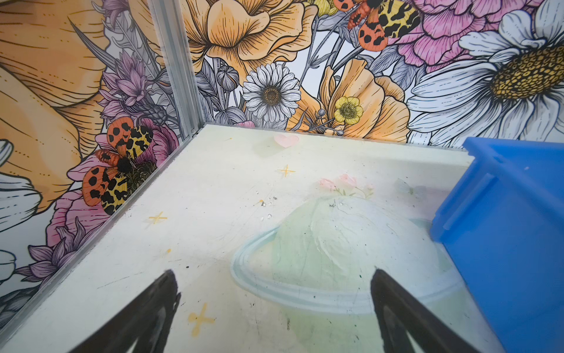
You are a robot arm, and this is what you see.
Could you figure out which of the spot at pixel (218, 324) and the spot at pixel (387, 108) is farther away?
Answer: spot at pixel (387, 108)
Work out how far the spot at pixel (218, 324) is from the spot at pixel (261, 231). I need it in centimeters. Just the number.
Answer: 9.7
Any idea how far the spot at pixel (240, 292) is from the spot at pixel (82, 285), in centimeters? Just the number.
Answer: 15.7
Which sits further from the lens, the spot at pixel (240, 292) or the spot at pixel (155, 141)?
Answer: spot at pixel (155, 141)
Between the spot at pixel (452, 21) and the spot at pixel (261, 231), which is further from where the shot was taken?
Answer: spot at pixel (452, 21)
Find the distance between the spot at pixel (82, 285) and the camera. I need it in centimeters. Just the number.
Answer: 19.6
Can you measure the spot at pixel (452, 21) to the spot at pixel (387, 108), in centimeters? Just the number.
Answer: 14.7
